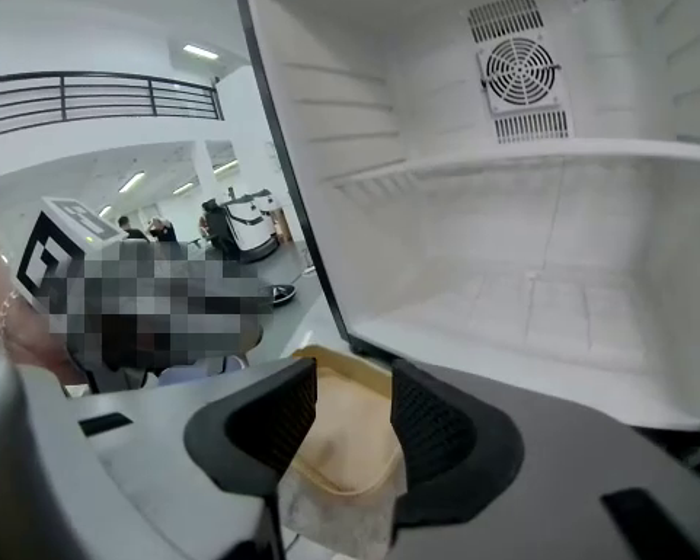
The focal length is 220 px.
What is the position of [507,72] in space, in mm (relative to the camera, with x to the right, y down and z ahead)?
(180, -229, 150)

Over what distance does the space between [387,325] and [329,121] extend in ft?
0.785

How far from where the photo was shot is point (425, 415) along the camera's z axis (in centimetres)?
7.7

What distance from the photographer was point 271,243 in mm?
3585

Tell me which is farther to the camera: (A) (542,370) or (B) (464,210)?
(B) (464,210)

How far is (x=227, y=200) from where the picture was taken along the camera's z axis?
3151 millimetres

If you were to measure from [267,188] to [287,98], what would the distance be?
395.4 centimetres

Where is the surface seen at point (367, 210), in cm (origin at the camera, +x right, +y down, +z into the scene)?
(2.1, -8.3, 25.3)

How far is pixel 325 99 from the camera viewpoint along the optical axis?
185 millimetres

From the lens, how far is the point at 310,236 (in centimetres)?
22.7

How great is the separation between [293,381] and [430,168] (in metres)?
0.329

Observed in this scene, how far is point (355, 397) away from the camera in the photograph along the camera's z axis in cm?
22.9

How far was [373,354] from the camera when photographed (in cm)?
26.0

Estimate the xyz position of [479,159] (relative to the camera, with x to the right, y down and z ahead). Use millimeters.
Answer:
(175, -158, 242)

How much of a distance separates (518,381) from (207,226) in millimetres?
3773

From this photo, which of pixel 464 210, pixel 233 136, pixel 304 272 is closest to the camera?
pixel 464 210

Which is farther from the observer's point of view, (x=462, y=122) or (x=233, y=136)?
(x=233, y=136)

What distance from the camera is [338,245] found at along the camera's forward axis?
235mm

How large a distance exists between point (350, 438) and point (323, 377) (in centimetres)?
8.5

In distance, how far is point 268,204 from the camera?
3553 millimetres

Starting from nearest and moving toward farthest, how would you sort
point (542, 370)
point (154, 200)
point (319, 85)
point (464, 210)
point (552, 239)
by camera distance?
point (542, 370) < point (319, 85) < point (552, 239) < point (464, 210) < point (154, 200)

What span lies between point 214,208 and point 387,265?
351.0 cm

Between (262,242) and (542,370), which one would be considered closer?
(542,370)
